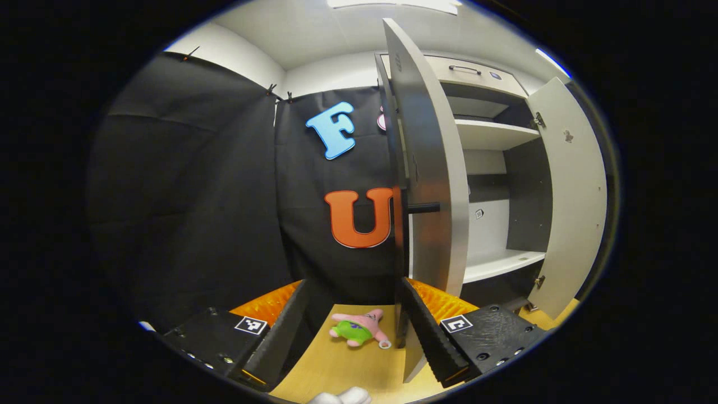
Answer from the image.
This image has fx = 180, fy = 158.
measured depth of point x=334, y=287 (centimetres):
82.8
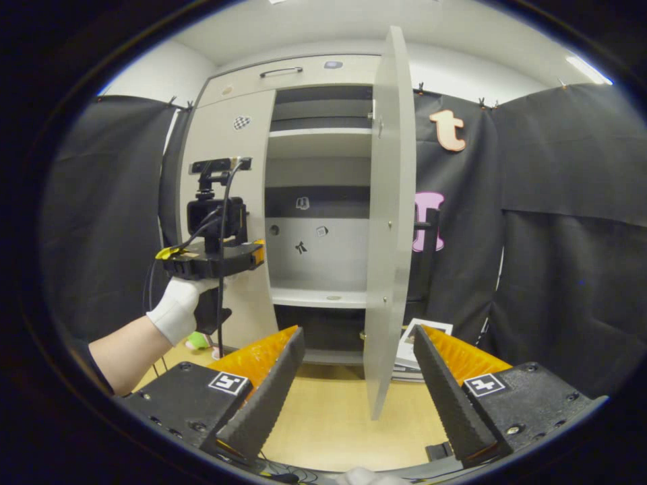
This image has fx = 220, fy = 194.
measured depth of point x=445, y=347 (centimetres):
10.0
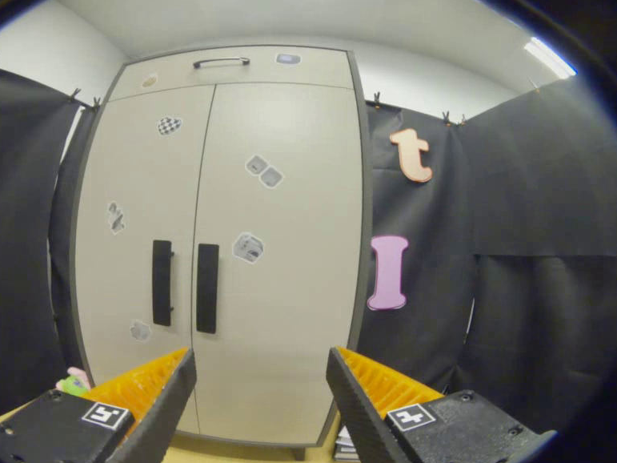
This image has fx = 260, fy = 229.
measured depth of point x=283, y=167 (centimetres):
37.7
